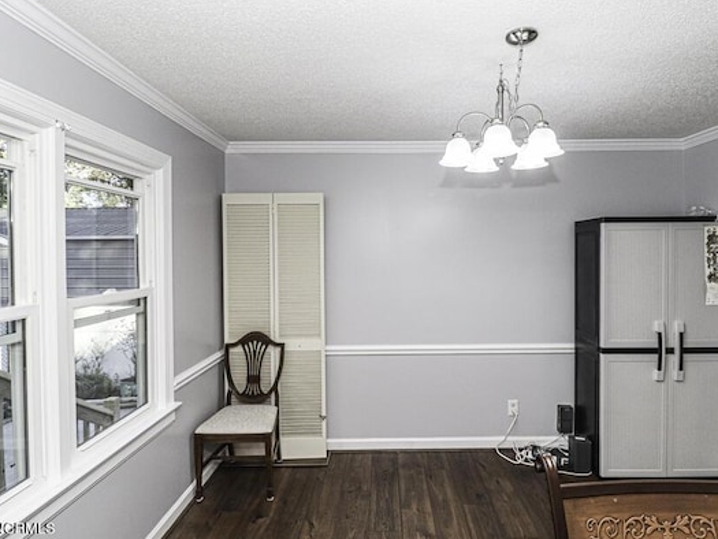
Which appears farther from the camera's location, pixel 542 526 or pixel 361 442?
pixel 361 442

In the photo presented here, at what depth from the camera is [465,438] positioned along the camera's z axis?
386 centimetres

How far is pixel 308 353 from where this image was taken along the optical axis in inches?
146

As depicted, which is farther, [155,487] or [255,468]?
[255,468]

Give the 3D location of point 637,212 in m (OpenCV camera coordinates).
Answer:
(2.34, -0.47, 3.81)

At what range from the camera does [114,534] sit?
2.26 metres

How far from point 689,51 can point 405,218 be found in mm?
2194

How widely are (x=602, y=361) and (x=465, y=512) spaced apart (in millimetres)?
1435

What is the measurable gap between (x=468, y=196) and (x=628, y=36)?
6.42 ft

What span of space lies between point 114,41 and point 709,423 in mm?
4268

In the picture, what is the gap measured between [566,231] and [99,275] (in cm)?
337

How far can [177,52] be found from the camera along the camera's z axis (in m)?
2.18

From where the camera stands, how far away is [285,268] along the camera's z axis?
3.71 metres

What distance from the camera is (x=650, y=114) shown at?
3.06 metres

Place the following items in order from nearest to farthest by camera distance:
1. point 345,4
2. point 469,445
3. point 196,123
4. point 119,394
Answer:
point 345,4, point 119,394, point 196,123, point 469,445

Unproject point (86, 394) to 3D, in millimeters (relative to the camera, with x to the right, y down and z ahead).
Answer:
(-1287, 594, 2264)

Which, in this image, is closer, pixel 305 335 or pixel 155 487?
pixel 155 487

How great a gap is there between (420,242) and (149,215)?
2.05 metres

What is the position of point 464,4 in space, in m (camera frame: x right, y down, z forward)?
(0.39, -0.97, 1.71)

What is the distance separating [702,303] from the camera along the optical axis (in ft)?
10.5

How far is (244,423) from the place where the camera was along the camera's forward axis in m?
3.15

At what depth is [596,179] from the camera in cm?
381

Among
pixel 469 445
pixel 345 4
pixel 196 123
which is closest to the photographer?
pixel 345 4
